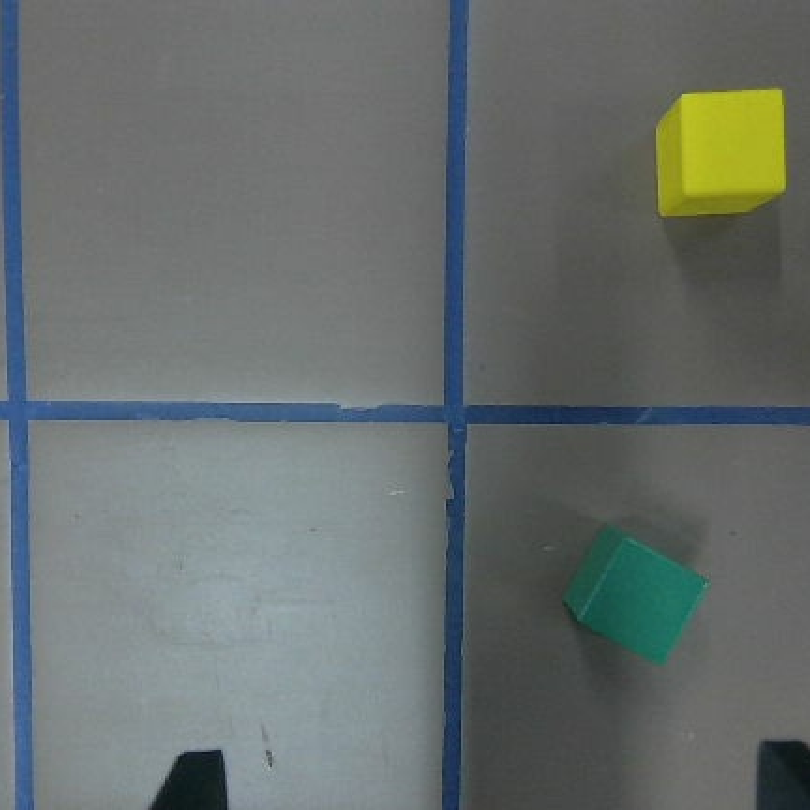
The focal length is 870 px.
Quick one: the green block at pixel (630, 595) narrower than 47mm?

no

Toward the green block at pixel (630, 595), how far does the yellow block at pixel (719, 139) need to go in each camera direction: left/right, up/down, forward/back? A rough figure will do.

39mm left; 221mm down; 12mm forward

